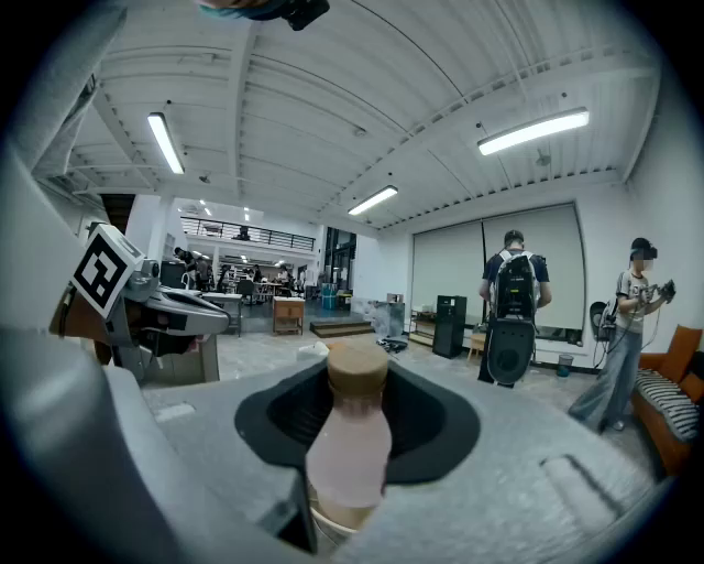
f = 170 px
* **the point at (305, 154) z distance from camera:** 2.03m
* **front-most of the point at (367, 205), the point at (415, 327):** The point at (367, 205)
* **3D dist the point at (367, 205) to the point at (348, 288):** 3.67m
